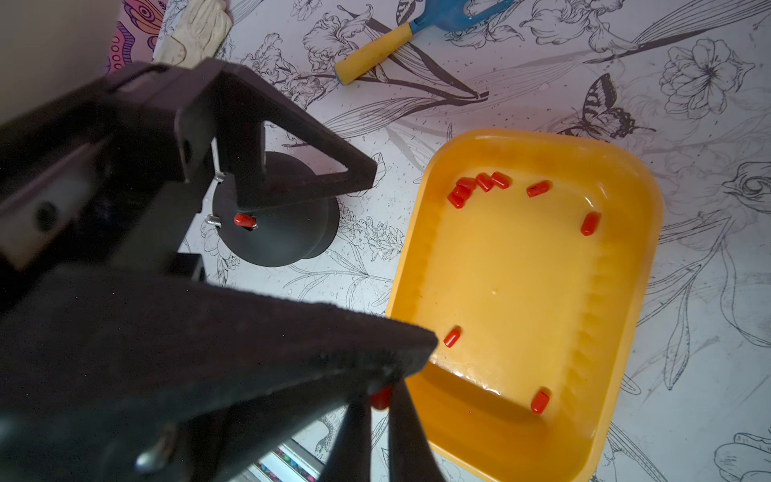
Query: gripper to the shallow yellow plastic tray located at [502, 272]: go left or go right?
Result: right
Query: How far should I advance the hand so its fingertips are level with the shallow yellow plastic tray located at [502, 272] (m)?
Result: 0.163m
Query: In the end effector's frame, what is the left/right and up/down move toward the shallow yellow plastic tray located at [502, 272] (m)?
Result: 0.120m right, 0.061m down
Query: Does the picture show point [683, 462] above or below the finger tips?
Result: below
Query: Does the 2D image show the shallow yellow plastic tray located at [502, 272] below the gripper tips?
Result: no
